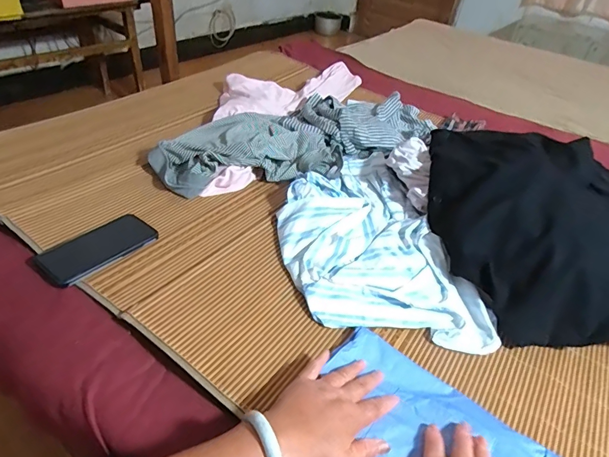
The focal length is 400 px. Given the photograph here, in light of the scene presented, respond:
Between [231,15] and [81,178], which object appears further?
[231,15]

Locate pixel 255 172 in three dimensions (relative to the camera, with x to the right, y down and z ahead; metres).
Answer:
(-0.096, -0.111, 0.795)

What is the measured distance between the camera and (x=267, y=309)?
1.858 ft

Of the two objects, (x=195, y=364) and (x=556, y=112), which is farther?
(x=556, y=112)

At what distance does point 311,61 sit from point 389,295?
3.283 ft

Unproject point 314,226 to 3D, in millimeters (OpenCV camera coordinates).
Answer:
(17, -4, 670)

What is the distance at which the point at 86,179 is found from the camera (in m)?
0.743

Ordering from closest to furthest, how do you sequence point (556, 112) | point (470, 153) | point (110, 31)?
1. point (470, 153)
2. point (556, 112)
3. point (110, 31)

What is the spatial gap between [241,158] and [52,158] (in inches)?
14.18

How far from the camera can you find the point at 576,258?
0.571m

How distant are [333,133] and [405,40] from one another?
0.872 metres

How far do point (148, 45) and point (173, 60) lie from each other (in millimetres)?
578

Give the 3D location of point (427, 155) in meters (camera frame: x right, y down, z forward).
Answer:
(0.244, -0.144, 0.799)

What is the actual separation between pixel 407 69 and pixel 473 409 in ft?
4.193

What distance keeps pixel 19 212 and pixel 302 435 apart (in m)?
0.561

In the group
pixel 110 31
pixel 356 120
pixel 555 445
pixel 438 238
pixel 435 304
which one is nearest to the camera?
pixel 555 445

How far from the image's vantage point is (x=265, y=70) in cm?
121.2

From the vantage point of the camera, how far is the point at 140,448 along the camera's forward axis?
428 mm

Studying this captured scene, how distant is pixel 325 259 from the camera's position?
621 mm

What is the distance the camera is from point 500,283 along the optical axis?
1.914ft

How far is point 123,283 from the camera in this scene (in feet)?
1.839

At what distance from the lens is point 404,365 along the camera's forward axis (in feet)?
1.683

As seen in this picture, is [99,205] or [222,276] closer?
[222,276]
